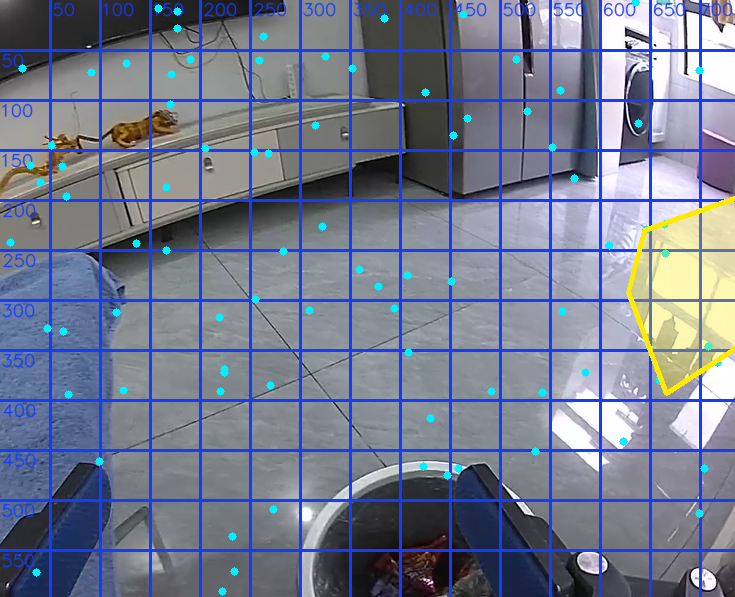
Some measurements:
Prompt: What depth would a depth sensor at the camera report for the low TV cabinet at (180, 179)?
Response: 1.44 m

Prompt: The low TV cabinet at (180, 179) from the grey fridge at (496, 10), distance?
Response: 1.38 m

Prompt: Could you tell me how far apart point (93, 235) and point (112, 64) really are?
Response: 0.68 m

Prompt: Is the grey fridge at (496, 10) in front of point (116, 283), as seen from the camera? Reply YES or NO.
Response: NO

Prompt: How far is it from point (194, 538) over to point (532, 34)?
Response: 2.09 m

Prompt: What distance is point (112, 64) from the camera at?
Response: 1.33 m

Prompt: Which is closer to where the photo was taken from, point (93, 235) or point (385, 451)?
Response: point (385, 451)

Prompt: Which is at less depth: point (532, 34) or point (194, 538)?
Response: point (194, 538)

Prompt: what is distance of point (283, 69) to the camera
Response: 1.74 m

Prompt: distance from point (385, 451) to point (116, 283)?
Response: 0.55 m

